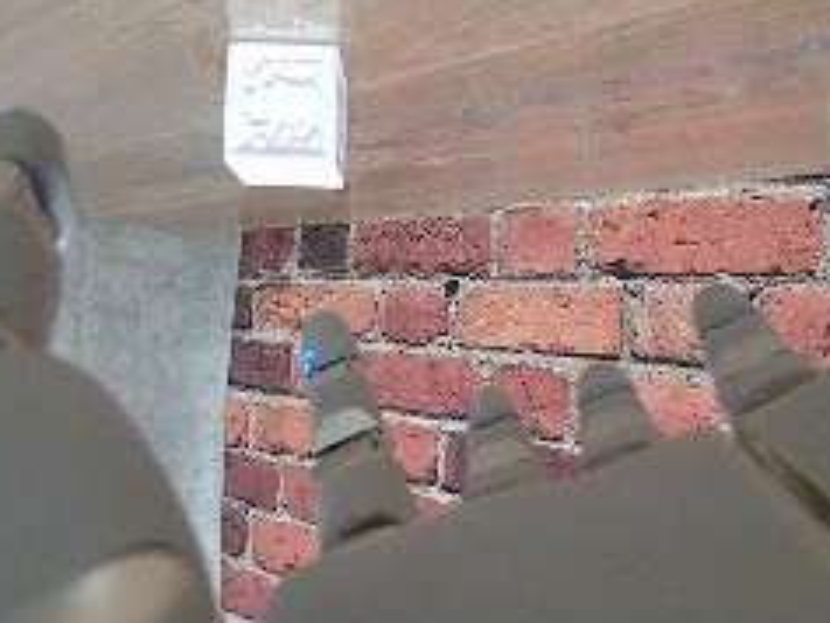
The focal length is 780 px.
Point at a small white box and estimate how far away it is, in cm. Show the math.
Pixel: (285, 75)
Edge pixels: (225, 115), (341, 115)
Size in pixels = 341 - 225 = 116 px
Real size ~ 5.4 cm
Distance from the camera = focal length * real size / size in pixels = 780 * 5.4 / 116 = 36.3 cm
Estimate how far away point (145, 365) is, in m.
1.013
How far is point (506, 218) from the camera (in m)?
0.762
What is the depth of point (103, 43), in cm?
37.6
